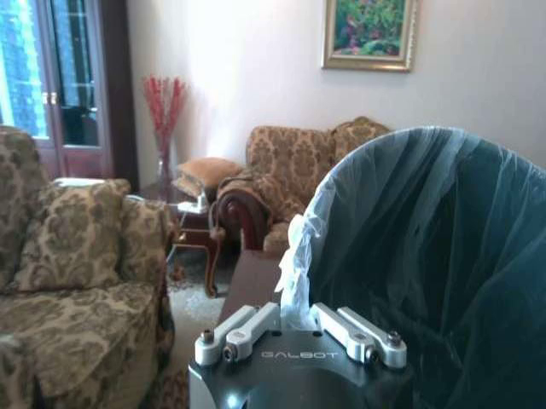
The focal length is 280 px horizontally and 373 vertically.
> how far away is point <425, 41> from the camera in this shot
Options: 0.62 m | 0.31 m | 1.23 m | 2.46 m
2.46 m
> Compute the depth of the bin at pixel <426, 256> in camera coordinates.
Options: 0.39 m | 0.24 m | 0.62 m
0.24 m
> How far apart, point to point, are point <81, 57> and the bin at pixel <426, 256>?
Options: 1.75 m | 7.06 m | 2.78 m | 4.43 m
2.78 m
> Please estimate how far point <425, 41> lies from point <61, 210>.
Options: 2.84 m | 1.85 m
2.84 m
> How much distance separates the camera from point <81, 57>?
Options: 2.24 m | 1.36 m
2.24 m
> Depth to point <275, 53>, please.
Options: 2.53 m | 1.32 m | 0.69 m | 4.85 m
2.53 m
> Need the farther of point <274, 219> and point <143, 140> from the camera.
Options: point <143, 140> | point <274, 219>
point <143, 140>
> From the camera's point of view, which is nearer: point <61, 210> or point <202, 129>?
Options: point <61, 210> | point <202, 129>
point <61, 210>
